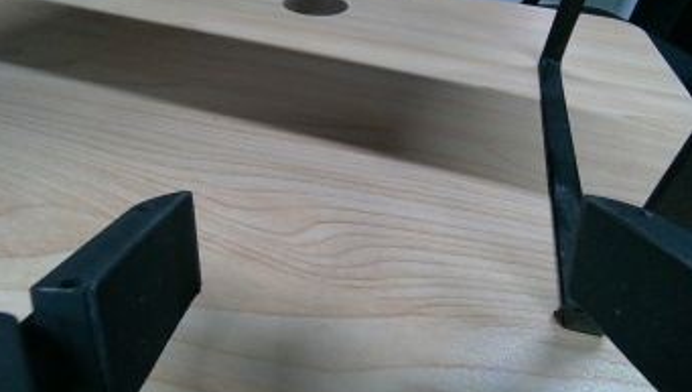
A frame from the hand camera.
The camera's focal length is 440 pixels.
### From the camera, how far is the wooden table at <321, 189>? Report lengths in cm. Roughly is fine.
22

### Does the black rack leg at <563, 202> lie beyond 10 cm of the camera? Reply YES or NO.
YES

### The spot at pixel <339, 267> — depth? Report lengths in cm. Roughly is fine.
19

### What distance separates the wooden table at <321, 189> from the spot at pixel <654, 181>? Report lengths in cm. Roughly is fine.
19

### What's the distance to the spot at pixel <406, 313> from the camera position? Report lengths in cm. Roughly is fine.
17

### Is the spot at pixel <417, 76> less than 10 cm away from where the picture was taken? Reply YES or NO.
NO

